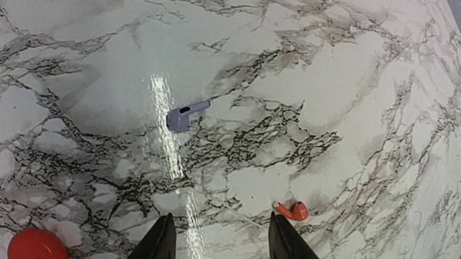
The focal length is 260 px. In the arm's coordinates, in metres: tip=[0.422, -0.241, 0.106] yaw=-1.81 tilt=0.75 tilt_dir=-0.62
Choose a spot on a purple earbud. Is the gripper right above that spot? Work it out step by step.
Purple earbud: at (178, 117)
Spot straight below the gripper: (180, 196)
Offset right in the image ≈ -0.003 m
Offset up in the image ≈ 0.058 m
Image right, in the arm's axes = (cos(yaw), sin(yaw)) = (cos(-1.81), sin(-1.81)) = (-0.237, -0.972)
Image up, in the arm's axes = (-sin(yaw), cos(yaw)) = (0.972, -0.237)
Move = offset right × image right + offset up × image up = -0.003 × (-0.237, -0.972) + 0.058 × (0.972, -0.237) = (0.057, -0.011) m
Target = tip + move = (0.422, -0.241) + (0.057, -0.011) = (0.479, -0.252) m
Length of the move = √(0.057² + (-0.011)²) = 0.058 m
Lined up (within 0.02 m)? 0.058 ≥ 0.02, so no
